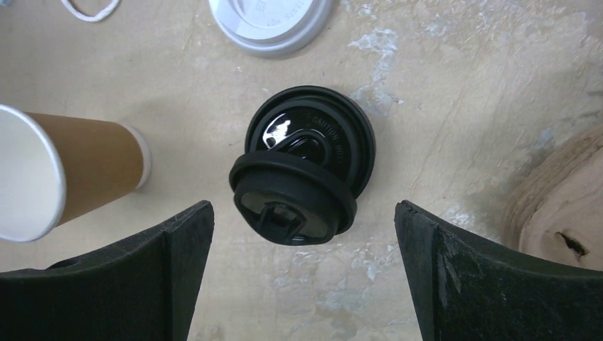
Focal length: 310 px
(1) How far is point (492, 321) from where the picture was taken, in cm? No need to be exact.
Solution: Depth: 7 centimeters.
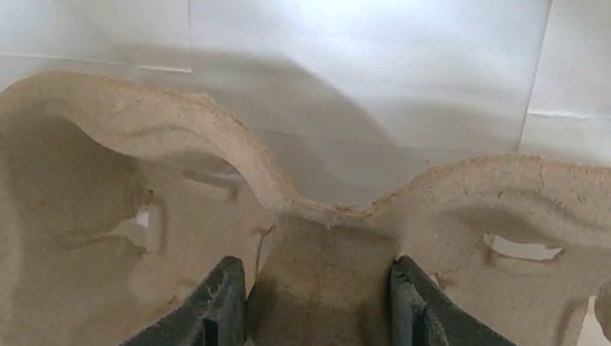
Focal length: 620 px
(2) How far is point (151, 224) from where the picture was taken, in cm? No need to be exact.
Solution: Depth: 20 centimeters.
